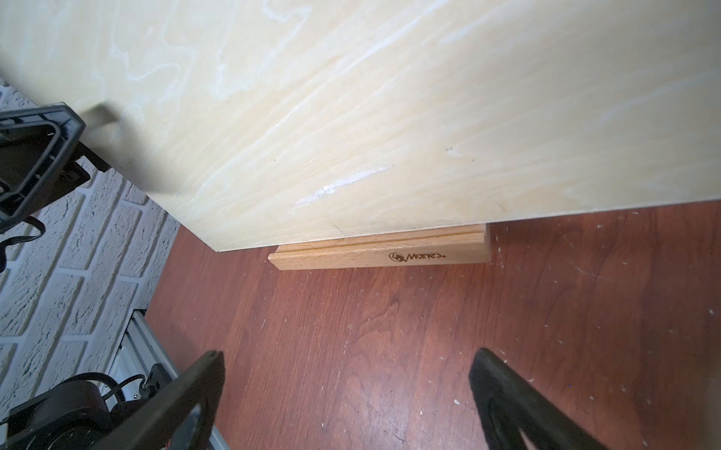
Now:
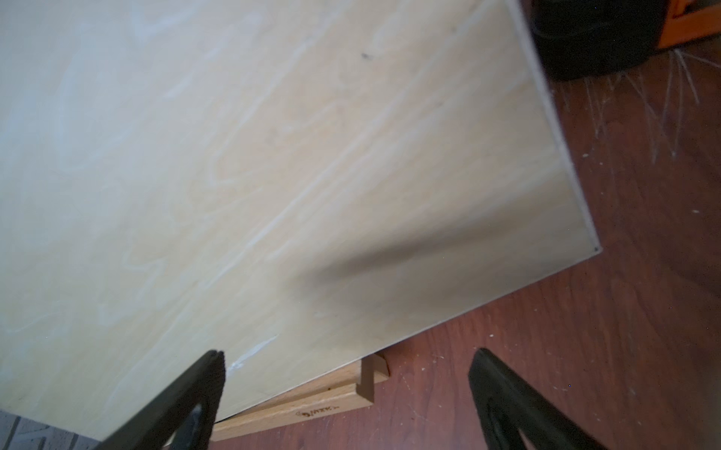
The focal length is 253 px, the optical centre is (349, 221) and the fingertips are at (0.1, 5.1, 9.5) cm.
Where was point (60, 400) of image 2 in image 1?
[161, 174]
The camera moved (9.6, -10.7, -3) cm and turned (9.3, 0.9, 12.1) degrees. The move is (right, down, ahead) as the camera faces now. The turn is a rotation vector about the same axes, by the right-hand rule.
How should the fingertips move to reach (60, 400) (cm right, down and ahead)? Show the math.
Same point in image 1: (161, 174)
Lens distortion: small, but non-square pixels can throw off triangulation
Estimated depth: about 19.5 cm
Right of the camera: about -22.3 cm
Down from the camera: about 13.0 cm
From the fingertips = (right, down, depth) - fingertips = (-22.3, 13.0, 19.5) - (0.1, 5.1, 9.5) = (-22.4, 7.9, 10.0) cm
Would closing now pinch that exact spot? no
